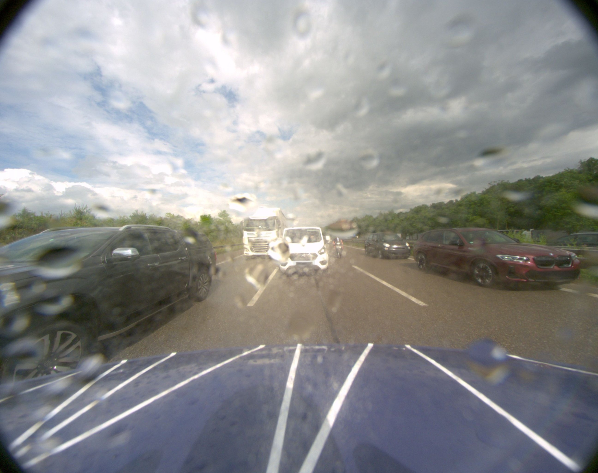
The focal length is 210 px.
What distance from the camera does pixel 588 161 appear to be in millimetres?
58466

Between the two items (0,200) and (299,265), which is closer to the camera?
(299,265)

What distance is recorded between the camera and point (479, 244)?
7199mm

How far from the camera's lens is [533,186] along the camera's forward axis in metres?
60.0

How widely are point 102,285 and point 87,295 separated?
0.22 m

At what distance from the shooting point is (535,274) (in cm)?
485

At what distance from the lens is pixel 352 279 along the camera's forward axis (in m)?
7.85

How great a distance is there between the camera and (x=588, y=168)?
193ft

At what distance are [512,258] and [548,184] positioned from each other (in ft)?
253

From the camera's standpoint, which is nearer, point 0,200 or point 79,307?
point 79,307

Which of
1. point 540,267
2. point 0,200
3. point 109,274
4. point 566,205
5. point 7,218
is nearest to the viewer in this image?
point 109,274

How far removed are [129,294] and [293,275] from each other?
5.39 meters

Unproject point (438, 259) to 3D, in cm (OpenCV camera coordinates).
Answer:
(487, 71, 740)

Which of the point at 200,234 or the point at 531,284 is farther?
the point at 200,234

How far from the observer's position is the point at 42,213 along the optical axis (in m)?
15.3

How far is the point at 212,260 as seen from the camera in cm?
599

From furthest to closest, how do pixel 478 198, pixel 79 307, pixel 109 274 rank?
pixel 478 198 > pixel 109 274 > pixel 79 307

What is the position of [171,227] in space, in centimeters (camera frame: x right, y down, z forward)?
(-1736, -154, 2828)

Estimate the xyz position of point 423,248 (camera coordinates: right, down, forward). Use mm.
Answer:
(4887, 391, 8313)

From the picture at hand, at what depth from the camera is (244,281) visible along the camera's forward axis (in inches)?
321

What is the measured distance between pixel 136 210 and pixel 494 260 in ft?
105

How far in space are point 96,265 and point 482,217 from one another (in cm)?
6203

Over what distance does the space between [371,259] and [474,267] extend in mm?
7655
